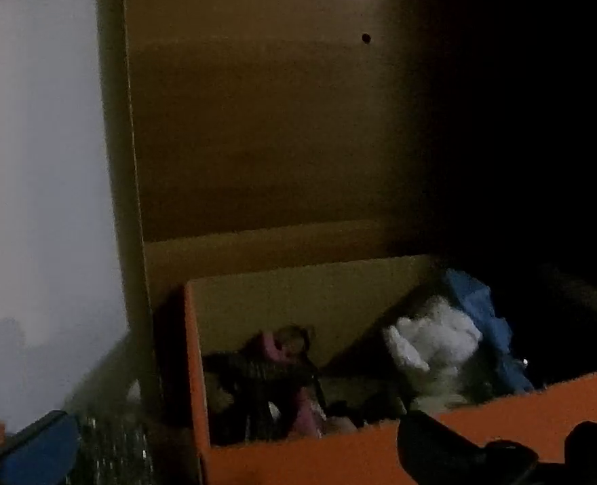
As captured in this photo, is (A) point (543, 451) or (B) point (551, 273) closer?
(A) point (543, 451)

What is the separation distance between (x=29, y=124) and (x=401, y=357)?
0.291m

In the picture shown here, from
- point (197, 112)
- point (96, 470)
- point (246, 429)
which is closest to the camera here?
point (96, 470)

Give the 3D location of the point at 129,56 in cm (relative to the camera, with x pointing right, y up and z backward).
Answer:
(-11.0, 12.8, -31.4)

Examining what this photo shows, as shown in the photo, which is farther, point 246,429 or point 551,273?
point 551,273

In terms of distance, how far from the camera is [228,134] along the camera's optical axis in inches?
13.56

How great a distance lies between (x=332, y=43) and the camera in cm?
35.4

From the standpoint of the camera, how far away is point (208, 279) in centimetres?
34.6

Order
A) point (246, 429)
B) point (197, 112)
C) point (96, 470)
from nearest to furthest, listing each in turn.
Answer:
point (96, 470)
point (246, 429)
point (197, 112)

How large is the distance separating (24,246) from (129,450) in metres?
0.198

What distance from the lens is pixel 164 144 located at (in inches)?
13.09

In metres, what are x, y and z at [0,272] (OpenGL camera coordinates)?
(-0.212, -0.017, -0.319)

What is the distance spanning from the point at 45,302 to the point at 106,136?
0.127 m

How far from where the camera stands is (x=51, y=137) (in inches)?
12.45

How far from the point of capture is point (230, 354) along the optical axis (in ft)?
1.069

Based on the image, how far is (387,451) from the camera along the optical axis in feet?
0.605

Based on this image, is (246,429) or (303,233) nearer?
(246,429)

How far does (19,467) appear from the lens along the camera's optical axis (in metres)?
0.092

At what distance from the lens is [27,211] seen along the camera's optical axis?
12.57 inches

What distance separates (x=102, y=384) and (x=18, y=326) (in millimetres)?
78

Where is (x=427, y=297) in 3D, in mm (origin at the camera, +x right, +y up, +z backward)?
(98, -40, -374)

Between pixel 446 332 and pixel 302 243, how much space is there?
4.87 inches

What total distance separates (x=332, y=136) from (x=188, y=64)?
11.4cm
